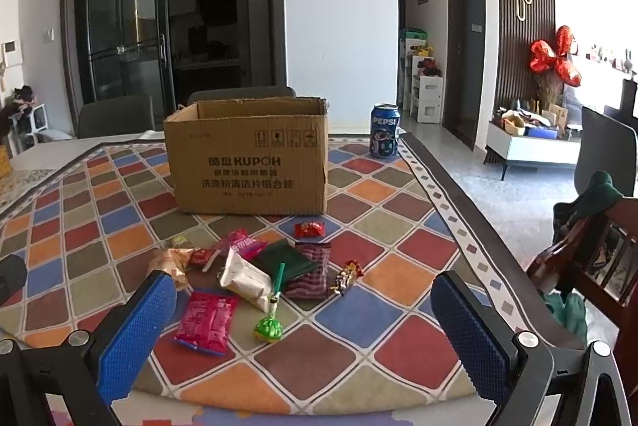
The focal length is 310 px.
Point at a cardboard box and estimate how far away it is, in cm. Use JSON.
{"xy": [239, 156], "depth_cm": 41.3}
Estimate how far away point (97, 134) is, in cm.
101.4
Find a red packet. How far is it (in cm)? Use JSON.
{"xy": [205, 325], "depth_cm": 25.6}
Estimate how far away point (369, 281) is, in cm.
32.9
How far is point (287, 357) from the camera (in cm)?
23.8
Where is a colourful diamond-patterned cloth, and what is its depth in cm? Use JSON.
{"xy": [370, 349], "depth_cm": 23.9}
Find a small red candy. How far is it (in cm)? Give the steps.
Location: (305, 229)
Opposite edges: (294, 230), (325, 228)
Span in the image = √((325 - 294)² + (230 - 228)²) = 31 px
Actual span ≈ 4.0 cm
Depth = focal length · actual span / span in the image = 310 · 4.0 / 31 = 40.0 cm
